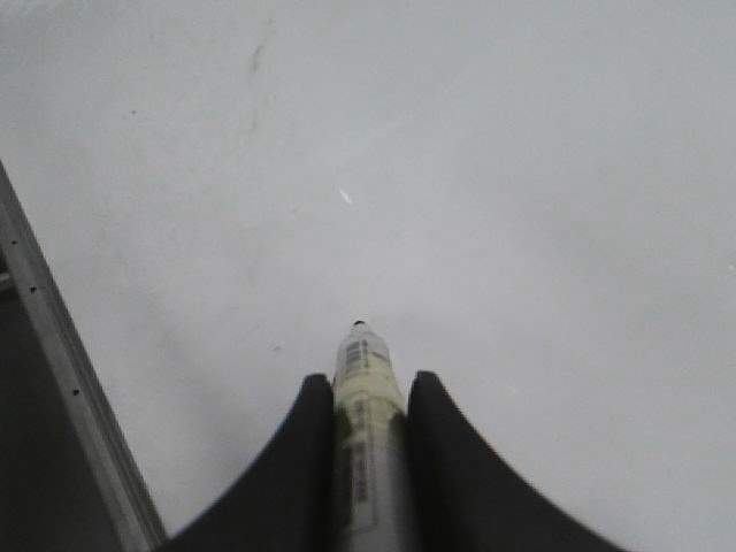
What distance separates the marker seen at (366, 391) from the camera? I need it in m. about 0.104 metres
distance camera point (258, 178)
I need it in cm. about 23.5 centimetres
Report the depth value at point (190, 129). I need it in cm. about 26.1 centimetres
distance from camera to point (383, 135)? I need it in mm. about 210 millimetres
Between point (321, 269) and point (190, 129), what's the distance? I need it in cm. about 10.3 centimetres
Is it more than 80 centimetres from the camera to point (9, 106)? no
